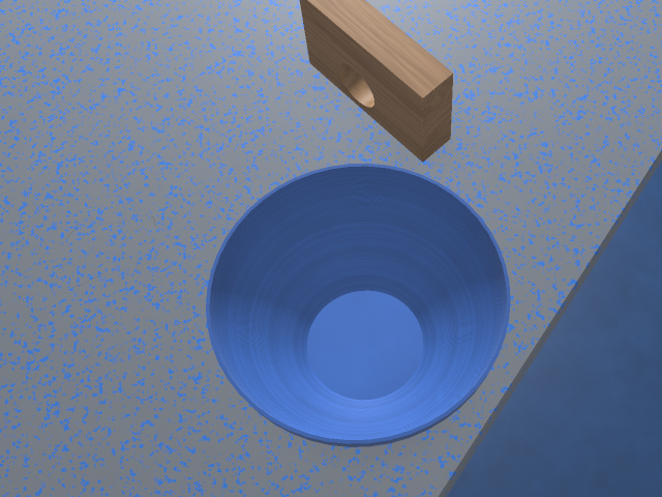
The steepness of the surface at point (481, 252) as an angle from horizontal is 72°.
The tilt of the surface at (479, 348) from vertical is 30°.
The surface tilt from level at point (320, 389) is 43°.
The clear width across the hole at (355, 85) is 0.045 m.
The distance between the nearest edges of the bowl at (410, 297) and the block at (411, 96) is 0.065 m.
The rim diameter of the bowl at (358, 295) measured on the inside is 0.203 m.
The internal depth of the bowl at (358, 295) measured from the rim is 0.094 m.
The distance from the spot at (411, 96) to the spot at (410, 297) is 0.154 m.
